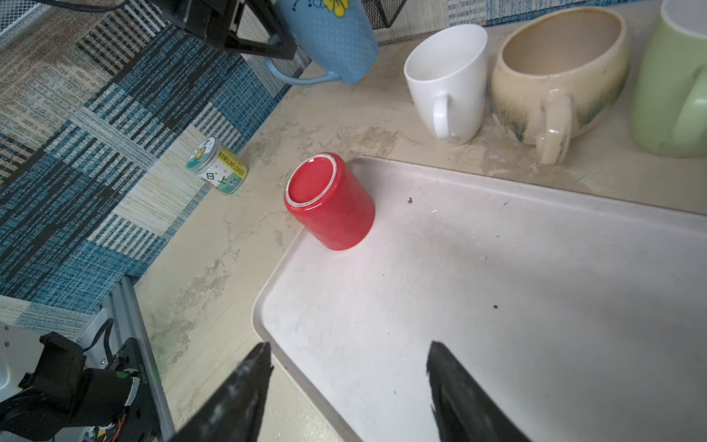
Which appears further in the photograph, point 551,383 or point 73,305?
point 73,305

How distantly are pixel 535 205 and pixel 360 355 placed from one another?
0.219m

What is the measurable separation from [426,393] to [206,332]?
0.325 meters

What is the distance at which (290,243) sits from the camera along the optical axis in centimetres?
38.3

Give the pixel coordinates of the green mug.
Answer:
(673, 87)

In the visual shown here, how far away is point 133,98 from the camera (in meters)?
0.530

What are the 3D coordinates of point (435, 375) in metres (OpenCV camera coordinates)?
(0.031, 0.052, 0.089)

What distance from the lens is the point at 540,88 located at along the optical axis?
8.11 inches

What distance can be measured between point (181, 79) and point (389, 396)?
71.6cm

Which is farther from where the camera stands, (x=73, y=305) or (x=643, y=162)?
(x=73, y=305)

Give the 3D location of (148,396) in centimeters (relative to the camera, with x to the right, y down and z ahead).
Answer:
(-29.2, 24.0, 36.0)

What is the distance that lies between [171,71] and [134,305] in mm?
484

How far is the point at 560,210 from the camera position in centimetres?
22.8

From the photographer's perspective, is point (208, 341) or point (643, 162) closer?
point (643, 162)

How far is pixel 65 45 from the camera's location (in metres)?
0.448

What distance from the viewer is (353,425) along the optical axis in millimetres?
222

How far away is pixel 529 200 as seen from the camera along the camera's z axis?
24.5 centimetres

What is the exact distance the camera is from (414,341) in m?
0.232
